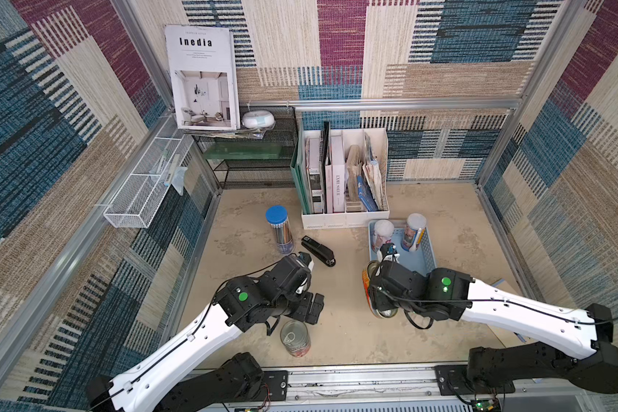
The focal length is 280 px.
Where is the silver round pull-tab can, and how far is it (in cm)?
(294, 335), 73.5 cm
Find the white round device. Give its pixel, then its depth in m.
(255, 119), 0.874 m
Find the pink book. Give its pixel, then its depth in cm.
(336, 193), 101.3 cm
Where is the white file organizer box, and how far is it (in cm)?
(346, 173), 95.7 cm
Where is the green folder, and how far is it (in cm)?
(299, 163), 84.7 cm
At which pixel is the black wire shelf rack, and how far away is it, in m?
(246, 158), 0.994 m
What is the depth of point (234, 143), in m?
1.090
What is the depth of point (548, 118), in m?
0.871
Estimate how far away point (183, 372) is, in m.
0.429
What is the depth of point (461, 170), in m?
1.234
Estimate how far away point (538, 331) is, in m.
0.427
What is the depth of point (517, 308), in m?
0.445
